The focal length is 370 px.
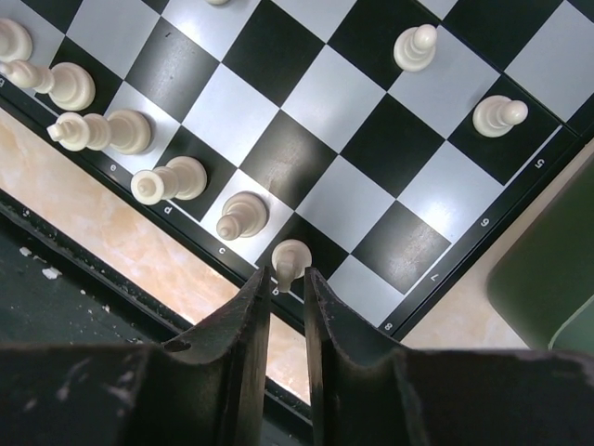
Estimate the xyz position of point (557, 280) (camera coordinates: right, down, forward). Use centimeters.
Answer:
(9.7, 2.0, 13.3)

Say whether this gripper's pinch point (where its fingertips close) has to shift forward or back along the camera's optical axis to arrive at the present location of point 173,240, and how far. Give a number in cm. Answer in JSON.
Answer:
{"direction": "forward", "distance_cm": 4.1}

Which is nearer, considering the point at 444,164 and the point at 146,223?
the point at 444,164

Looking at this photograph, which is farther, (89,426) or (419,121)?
(419,121)

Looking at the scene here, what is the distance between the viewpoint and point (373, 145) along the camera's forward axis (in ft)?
0.50

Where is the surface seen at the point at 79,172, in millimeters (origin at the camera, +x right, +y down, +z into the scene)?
(-113, -28, 188)

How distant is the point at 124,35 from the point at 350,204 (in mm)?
122

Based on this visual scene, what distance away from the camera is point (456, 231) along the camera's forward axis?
0.16 m

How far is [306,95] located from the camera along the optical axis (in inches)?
5.99

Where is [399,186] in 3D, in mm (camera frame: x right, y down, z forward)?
(44, -17, 156)

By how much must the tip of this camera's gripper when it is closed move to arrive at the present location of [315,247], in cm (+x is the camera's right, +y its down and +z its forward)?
(1.2, -1.0, 1.7)

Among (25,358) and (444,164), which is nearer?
(25,358)

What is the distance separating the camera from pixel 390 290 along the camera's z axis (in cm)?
16.7

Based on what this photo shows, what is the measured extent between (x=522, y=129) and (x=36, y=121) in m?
0.21

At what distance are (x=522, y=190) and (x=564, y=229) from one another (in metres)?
0.02

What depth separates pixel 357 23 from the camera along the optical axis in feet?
0.47

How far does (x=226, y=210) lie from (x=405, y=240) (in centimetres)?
8.0

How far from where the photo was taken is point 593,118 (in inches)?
5.63

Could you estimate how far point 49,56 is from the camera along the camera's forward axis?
6.31 inches

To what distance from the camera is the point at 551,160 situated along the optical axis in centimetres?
14.8

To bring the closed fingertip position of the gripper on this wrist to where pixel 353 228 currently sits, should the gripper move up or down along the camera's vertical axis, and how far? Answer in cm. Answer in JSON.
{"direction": "up", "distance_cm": 1.9}

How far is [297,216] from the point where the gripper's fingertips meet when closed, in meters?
0.03

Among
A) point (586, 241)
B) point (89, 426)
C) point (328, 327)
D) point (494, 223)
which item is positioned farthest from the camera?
point (494, 223)

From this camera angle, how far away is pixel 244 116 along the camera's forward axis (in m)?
0.16

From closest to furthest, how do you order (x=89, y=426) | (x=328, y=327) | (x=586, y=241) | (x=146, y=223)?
(x=89, y=426), (x=328, y=327), (x=586, y=241), (x=146, y=223)

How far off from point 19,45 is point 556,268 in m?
0.24

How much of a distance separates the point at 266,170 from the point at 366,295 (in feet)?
0.24
